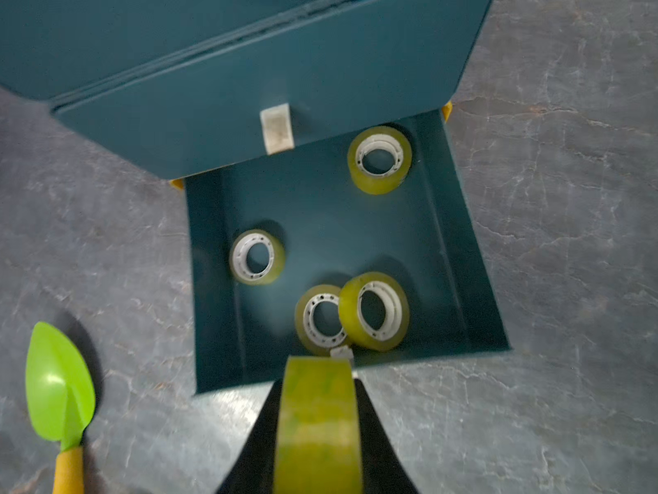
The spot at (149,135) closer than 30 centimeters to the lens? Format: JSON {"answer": true}
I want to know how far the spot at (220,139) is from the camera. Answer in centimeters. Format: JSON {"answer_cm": 14.8}
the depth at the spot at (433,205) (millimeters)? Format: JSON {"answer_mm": 226}
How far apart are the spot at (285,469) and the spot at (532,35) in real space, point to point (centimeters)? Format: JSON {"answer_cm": 33.0}
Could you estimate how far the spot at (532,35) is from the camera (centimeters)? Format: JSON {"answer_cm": 24.0}
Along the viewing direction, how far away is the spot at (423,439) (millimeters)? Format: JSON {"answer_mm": 202}
